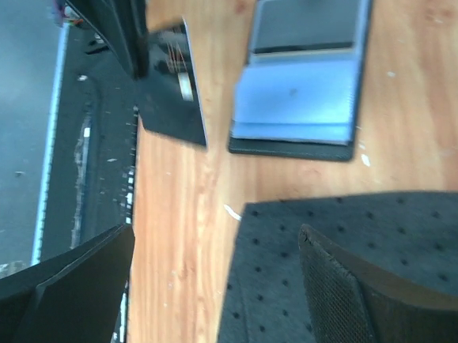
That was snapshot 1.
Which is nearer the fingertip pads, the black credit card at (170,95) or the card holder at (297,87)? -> The black credit card.
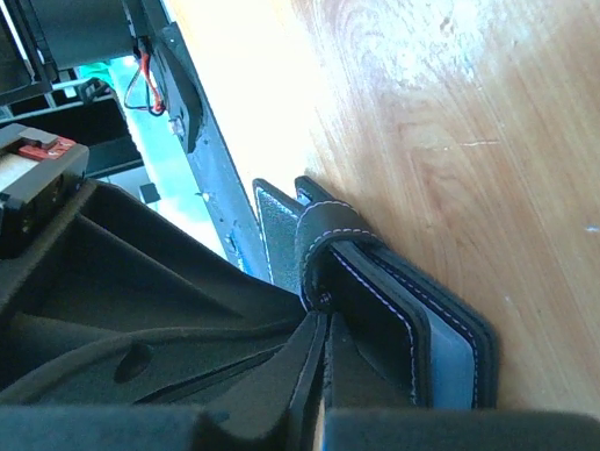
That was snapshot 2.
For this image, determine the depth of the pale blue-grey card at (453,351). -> That's 11.2 centimetres.
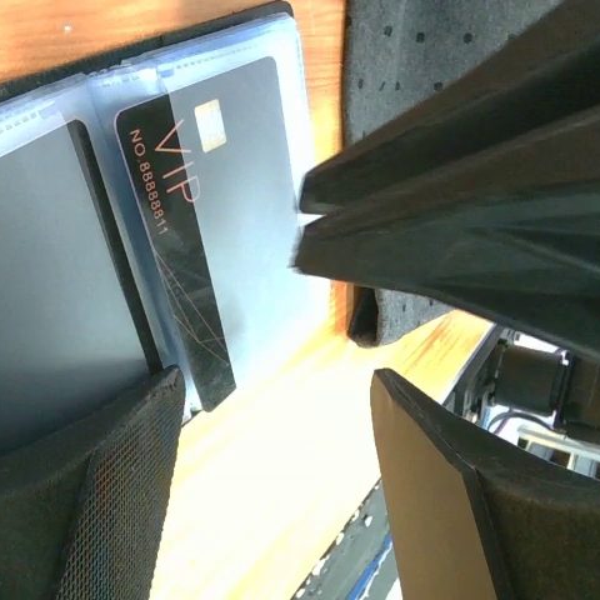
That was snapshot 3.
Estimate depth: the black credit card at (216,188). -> 13.9 centimetres or so.
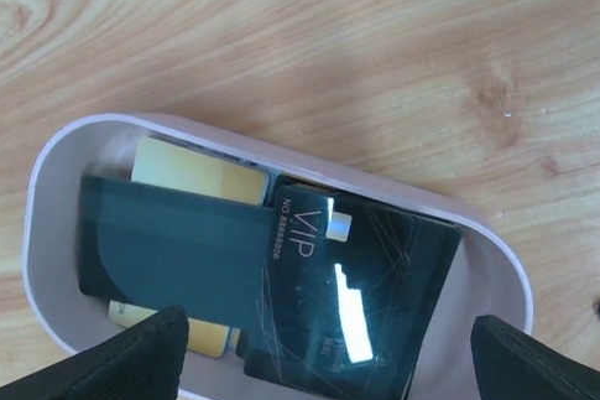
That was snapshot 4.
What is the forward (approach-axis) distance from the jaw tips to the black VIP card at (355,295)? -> About 4.4 centimetres, forward only.
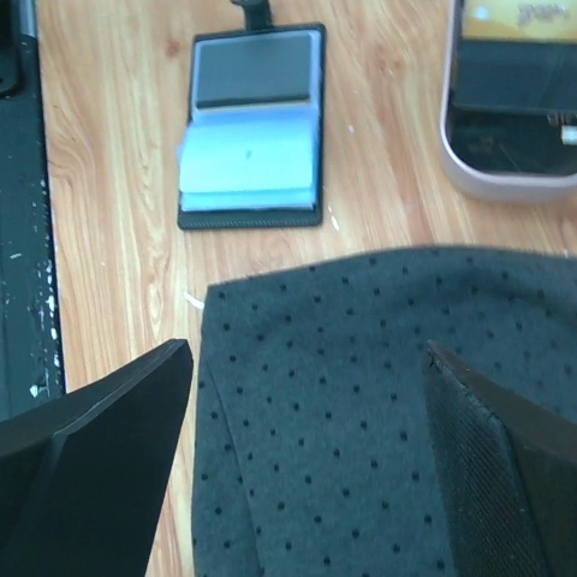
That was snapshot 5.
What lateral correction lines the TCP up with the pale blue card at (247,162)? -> Probably 4.6 centimetres left.
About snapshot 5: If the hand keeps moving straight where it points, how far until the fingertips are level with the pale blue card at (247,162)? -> Close to 21.5 centimetres.
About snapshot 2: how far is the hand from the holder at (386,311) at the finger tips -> Estimated at 3.4 centimetres.
